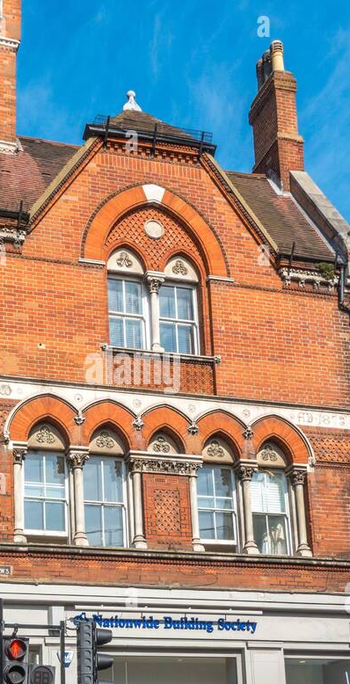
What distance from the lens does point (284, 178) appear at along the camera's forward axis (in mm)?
27780

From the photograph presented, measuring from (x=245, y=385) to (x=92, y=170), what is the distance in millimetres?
5182

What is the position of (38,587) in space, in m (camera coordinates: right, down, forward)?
(-2.29, 4.11, 19.66)

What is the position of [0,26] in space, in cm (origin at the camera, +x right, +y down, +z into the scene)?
(-386, -695, 2660)

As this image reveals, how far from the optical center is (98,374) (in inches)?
859

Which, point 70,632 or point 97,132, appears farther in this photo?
point 97,132

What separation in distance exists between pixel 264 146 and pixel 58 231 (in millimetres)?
8108

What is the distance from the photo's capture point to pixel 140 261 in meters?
23.5

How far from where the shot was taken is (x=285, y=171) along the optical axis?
27854 mm

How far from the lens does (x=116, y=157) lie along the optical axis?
23.9 meters

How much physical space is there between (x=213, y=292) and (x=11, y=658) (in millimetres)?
10545

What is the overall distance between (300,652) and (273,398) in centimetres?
487

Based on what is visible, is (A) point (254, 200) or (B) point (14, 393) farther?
(A) point (254, 200)

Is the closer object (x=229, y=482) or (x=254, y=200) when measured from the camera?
(x=229, y=482)

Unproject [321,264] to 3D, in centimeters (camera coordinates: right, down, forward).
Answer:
(301, -159, 2471)

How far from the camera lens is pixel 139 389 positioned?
22.0 meters

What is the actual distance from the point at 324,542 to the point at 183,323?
5.02 metres

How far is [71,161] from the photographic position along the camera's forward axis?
23.3m

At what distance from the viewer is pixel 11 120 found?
25.8 metres

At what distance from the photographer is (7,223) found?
2202 centimetres

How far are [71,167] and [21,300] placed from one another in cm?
312
